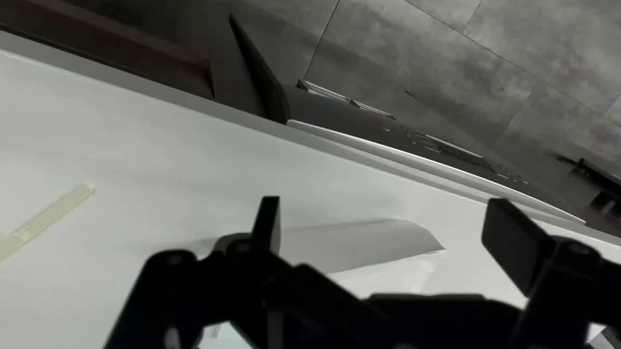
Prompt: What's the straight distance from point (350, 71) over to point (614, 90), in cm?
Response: Approx. 116.0 cm.

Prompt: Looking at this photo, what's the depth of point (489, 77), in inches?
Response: Approx. 55.5 in.

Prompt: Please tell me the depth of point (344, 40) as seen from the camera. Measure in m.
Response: Approx. 1.214 m.

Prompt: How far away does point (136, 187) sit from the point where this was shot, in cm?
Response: Approx. 35.5 cm.

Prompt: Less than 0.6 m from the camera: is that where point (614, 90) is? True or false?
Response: False.

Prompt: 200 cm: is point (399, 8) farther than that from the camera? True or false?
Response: False.

